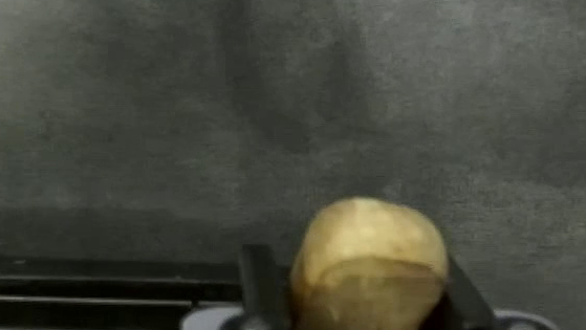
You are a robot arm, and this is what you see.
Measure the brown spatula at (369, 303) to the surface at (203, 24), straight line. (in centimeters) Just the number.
17
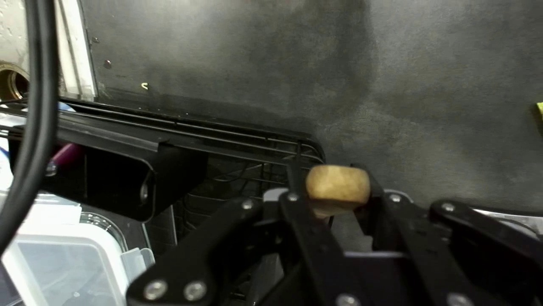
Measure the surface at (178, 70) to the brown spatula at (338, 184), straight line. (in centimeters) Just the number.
31
